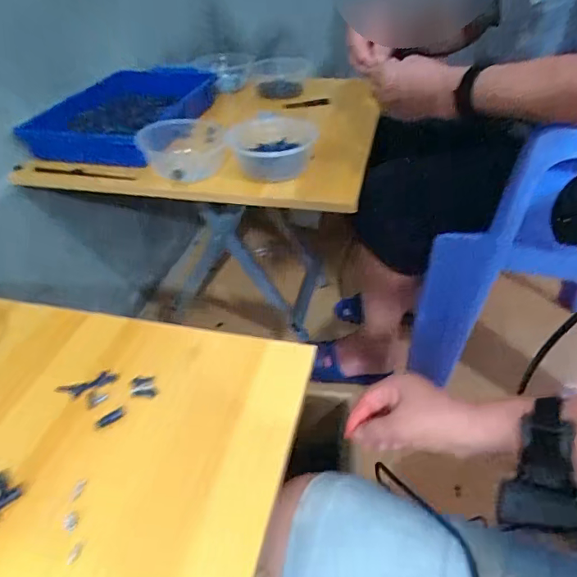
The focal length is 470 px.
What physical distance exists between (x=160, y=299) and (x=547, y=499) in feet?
3.080

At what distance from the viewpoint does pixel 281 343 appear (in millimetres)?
440

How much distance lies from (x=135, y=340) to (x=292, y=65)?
0.670 meters

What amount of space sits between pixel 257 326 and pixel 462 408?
29.56 inches

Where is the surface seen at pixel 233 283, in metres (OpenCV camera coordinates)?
(-0.134, -0.011, 1.148)

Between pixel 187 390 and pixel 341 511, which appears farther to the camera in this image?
pixel 187 390

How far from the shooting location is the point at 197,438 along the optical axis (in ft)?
1.264

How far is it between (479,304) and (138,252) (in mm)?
733

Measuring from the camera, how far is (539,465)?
1.153ft

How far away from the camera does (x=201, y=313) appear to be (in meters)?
1.084

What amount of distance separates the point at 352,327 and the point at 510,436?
2.337ft

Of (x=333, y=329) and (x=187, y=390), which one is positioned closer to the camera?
(x=187, y=390)

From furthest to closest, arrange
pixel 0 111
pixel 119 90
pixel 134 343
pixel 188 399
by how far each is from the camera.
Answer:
pixel 119 90
pixel 0 111
pixel 134 343
pixel 188 399

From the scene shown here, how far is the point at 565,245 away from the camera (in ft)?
2.104

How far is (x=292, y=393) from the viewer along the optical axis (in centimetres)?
40.5

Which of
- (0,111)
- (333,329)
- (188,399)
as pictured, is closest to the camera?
(188,399)

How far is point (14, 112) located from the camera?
2.169 ft

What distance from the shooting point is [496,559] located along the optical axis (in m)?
0.340

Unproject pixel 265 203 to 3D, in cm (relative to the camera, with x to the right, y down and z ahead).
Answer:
(-3.3, -11.8, 65.1)

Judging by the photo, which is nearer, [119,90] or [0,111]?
[0,111]

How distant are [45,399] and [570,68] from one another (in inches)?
22.71

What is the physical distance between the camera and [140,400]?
15.84 inches

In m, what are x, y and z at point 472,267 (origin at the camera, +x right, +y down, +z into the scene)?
(0.268, -0.030, 0.680)
